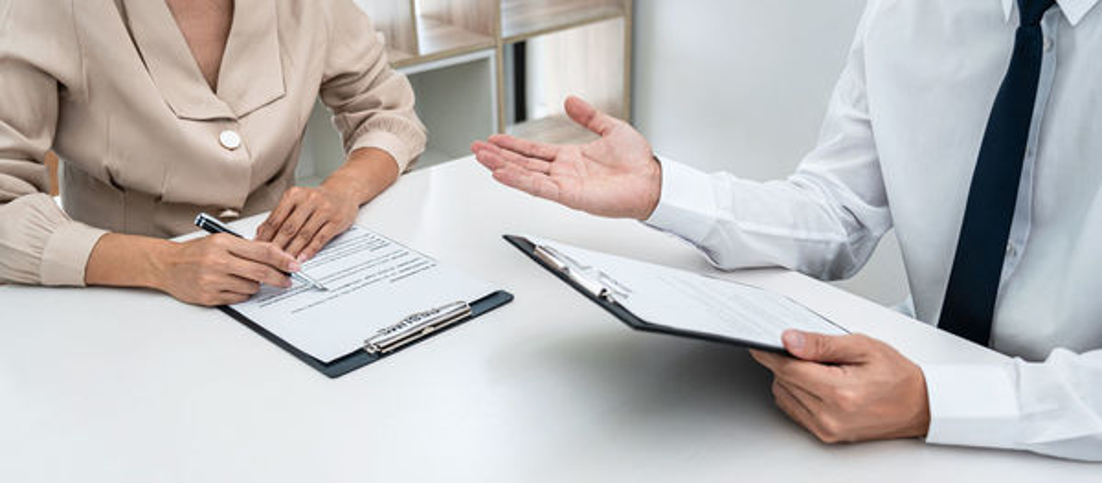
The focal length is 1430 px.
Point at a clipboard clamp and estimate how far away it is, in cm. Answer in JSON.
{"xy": [416, 327], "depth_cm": 118.1}
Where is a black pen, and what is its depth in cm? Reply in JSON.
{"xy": [228, 230], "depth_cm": 132.8}
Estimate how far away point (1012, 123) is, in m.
1.188
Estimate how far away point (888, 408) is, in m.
1.047
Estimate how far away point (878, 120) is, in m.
1.358
